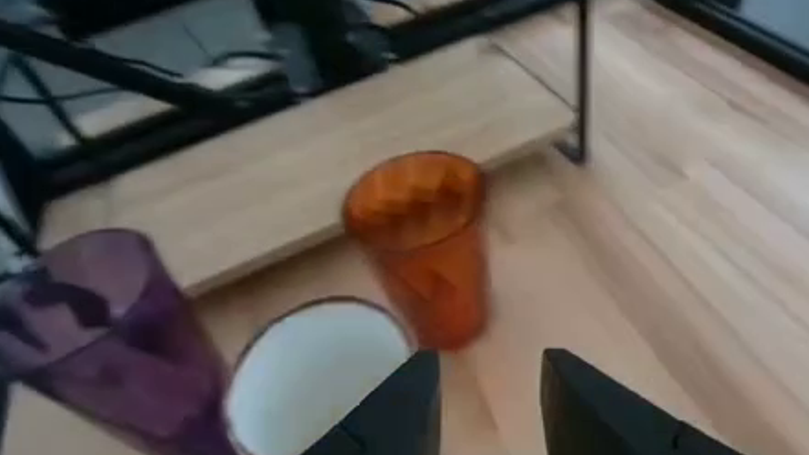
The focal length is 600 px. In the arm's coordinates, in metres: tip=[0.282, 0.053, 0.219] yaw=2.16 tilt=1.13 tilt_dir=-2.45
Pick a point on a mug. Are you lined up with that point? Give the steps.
Mug: at (310, 386)
Going straight down, the gripper lands: below the picture
Offset right in the picture ≈ -0.100 m
Offset up in the picture ≈ 0.086 m
Picture right, in the arm's axes = (cos(yaw), sin(yaw)) = (cos(2.16), sin(2.16)) = (-0.556, 0.831)
Picture up, in the arm's axes = (-sin(yaw), cos(yaw)) = (-0.831, -0.556)
Move = offset right * picture right + offset up * picture up = -0.100 * (-0.556, 0.831) + 0.086 * (-0.831, -0.556) = (-0.016, -0.131) m
New position = tip + move = (0.282, 0.053) + (-0.016, -0.131) = (0.266, -0.078) m
Length of the move = sqrt((-0.016)^2 + (-0.131)^2) = 0.132 m
Lined up (within 0.02 m)? 0.132 >= 0.02, so no
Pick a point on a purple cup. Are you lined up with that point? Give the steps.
Purple cup: at (109, 349)
Going straight down, the gripper lands: below the picture
Offset right in the picture ≈ -0.185 m
Offset up in the picture ≈ 0.095 m
Picture right, in the arm's axes = (cos(yaw), sin(yaw)) = (cos(2.16), sin(2.16)) = (-0.556, 0.831)
Picture up, in the arm's axes = (-sin(yaw), cos(yaw)) = (-0.831, -0.556)
Move = offset right * picture right + offset up * picture up = -0.185 * (-0.556, 0.831) + 0.095 * (-0.831, -0.556) = (0.024, -0.207) m
New position = tip + move = (0.282, 0.053) + (0.024, -0.207) = (0.306, -0.154) m
Length of the move = sqrt(0.024^2 + (-0.207)^2) = 0.208 m
Lined up (within 0.02 m)? 0.208 >= 0.02, so no
